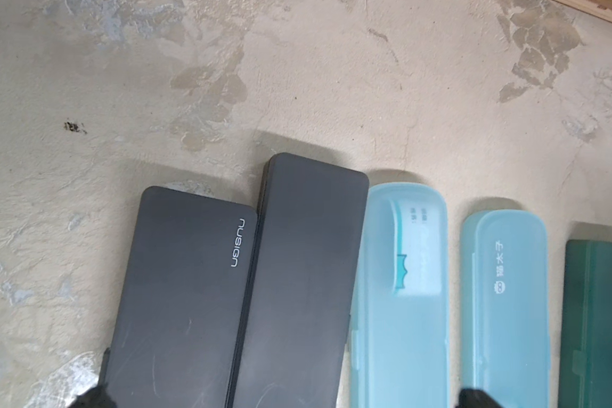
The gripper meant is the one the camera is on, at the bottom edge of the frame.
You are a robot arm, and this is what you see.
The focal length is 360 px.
* **fingertip distance (the light blue case at pixel x=505, y=331):** 253 mm
* **end effector tip to the green case at pixel x=605, y=313 distance:** 336 mm
